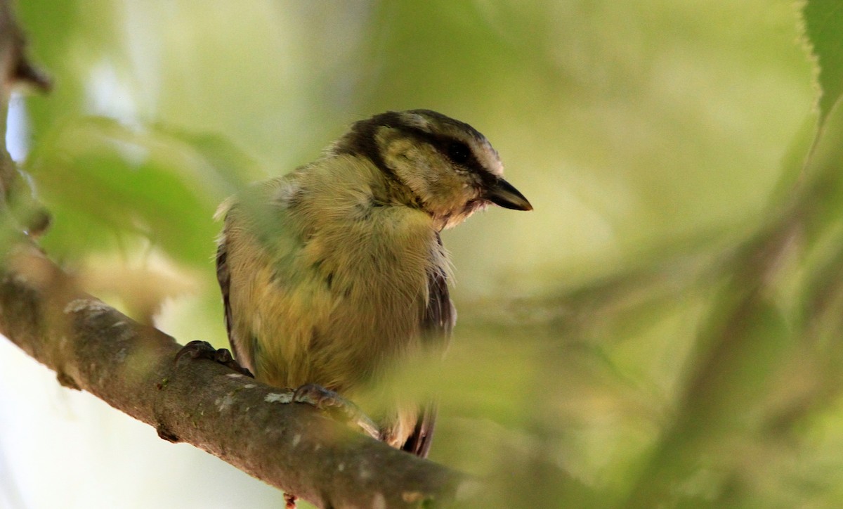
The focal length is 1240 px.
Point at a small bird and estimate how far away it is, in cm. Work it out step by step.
Position in the image: (355, 259)
Edge pixels: (277, 386), (447, 117)
Apparent size = sqrt((447 - 277)^2 + (386 - 117)^2) = 318 px
Physical size: about 6.7 cm
Depth = focal length * physical size / apparent size = 1240 * 6.7 / 318 = 26.1 cm
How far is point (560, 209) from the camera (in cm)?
13.2
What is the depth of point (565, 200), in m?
0.131
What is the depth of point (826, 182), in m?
0.119
